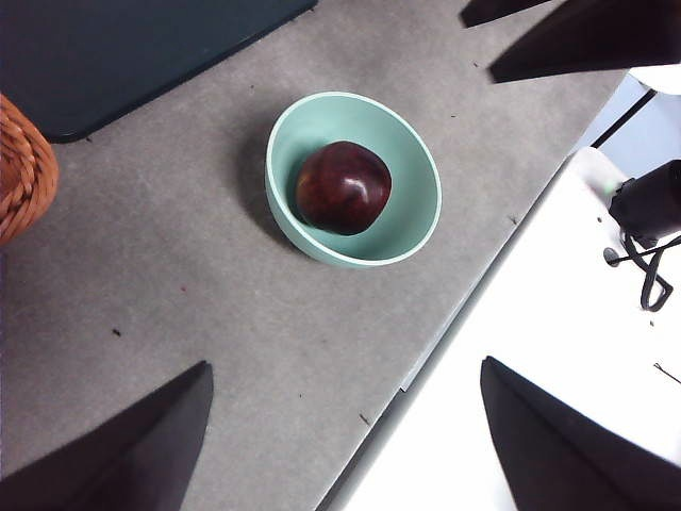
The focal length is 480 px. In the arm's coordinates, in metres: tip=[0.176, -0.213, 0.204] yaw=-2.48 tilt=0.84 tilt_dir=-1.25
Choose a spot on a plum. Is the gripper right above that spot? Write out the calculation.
Plum: at (343, 187)
Going straight down, the gripper lands at: (242, 429)
Error right in the image ≈ 0.040 m
Error up in the image ≈ 0.136 m
Image right, in the arm's axes = (cos(yaw), sin(yaw)) = (cos(-2.48), sin(-2.48)) = (-0.789, -0.614)
Image up, in the arm's axes = (-sin(yaw), cos(yaw)) = (0.614, -0.789)
Move = error right × image right + error up × image up = 0.040 × (-0.789, -0.614) + 0.136 × (0.614, -0.789) = (0.052, -0.132) m
Target = tip + move = (0.176, -0.213) + (0.052, -0.132) = (0.228, -0.345) m
Distance to move = √(0.052² + (-0.132)²) = 0.142 m
Lined up (within 0.02 m)? 0.142 ≥ 0.02, so no
